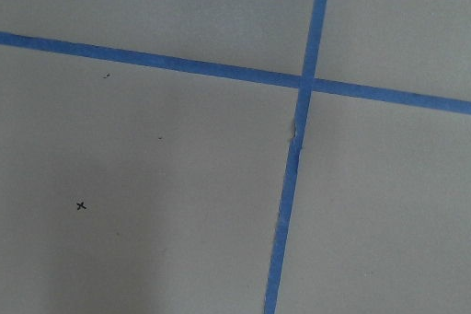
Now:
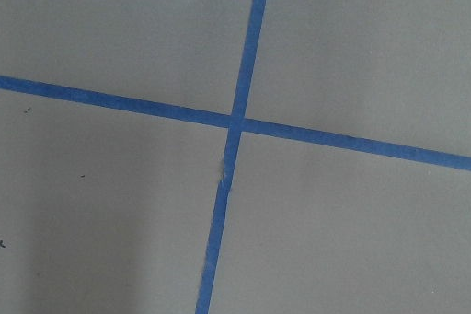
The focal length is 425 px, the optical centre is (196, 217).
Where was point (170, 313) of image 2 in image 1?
[245, 269]
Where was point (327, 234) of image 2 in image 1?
[396, 188]
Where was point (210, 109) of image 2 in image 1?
[281, 70]
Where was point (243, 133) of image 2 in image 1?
[313, 92]
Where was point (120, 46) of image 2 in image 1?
[194, 13]
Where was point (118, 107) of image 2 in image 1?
[193, 71]
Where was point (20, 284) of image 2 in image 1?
[101, 243]
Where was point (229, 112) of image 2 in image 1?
[300, 73]
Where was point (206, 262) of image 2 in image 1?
[279, 219]
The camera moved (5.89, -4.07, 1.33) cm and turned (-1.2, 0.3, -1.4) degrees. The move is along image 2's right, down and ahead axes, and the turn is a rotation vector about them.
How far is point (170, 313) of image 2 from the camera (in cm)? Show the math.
In image 1: (245, 269)
Lens distortion: small
Without the rotation = (245, 269) rotated by (1.2, -0.3, 1.4) degrees = (241, 261)
Disparity in x = 241 - 170 = 71 px
Pixels from centre = 241 - 196 = 45 px
Depth = (focal length * move right - pixels from centre * move ahead) / disparity = (425 * 5.89 - 45 * 1.33) / 71 = (2503.25 - 59.85) / 71 = 2443.4 / 71 = 34.4 cm
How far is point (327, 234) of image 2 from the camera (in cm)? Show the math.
In image 1: (396, 188)
Lens distortion: small
Without the rotation = (396, 188) rotated by (1.2, -0.3, 1.4) degrees = (394, 184)
Disparity in x = 394 - 327 = 67 px
Pixels from centre = 394 - 196 = 198 px
Depth = (focal length * move right - pixels from centre * move ahead) / disparity = (425 * 5.89 - 198 * 1.33) / 67 = (2503.25 - 263.34) / 67 = 2239.91 / 67 = 33.4 cm
